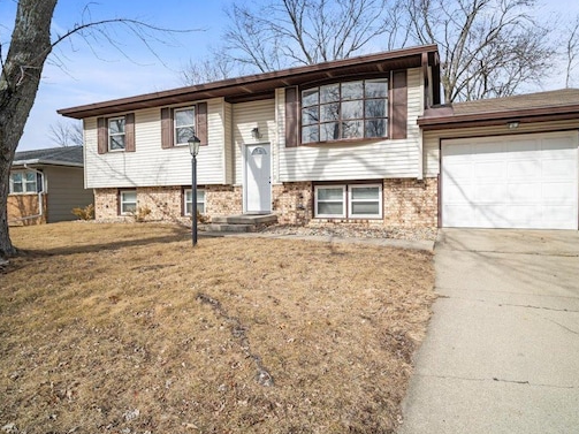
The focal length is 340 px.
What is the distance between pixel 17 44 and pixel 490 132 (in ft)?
30.7

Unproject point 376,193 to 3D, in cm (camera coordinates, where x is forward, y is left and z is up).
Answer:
(918, -243, 64)

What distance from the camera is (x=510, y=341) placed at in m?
2.79

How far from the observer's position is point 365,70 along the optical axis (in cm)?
847

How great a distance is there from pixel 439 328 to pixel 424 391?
1010mm

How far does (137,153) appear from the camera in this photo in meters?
12.2

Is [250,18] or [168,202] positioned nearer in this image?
[168,202]

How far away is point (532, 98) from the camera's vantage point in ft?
29.3

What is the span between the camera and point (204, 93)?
1039cm

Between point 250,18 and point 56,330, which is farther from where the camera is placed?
point 250,18

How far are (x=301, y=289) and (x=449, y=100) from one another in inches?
748

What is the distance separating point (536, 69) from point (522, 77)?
29.9 inches

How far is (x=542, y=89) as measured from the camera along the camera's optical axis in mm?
17949

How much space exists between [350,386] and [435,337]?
1.13 metres

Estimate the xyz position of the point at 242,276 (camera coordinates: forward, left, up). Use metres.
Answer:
(4.37, 0.59, -0.76)

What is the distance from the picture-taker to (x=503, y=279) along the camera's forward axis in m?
4.40

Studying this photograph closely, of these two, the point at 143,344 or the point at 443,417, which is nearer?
the point at 443,417

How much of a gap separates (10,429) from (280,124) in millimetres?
8822

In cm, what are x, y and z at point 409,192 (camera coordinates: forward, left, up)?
(874, -318, 64)

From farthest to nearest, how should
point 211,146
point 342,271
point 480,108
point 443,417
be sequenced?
point 211,146 → point 480,108 → point 342,271 → point 443,417

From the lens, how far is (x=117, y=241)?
735cm

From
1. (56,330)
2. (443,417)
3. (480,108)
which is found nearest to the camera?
(443,417)

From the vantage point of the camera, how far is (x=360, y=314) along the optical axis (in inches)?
127
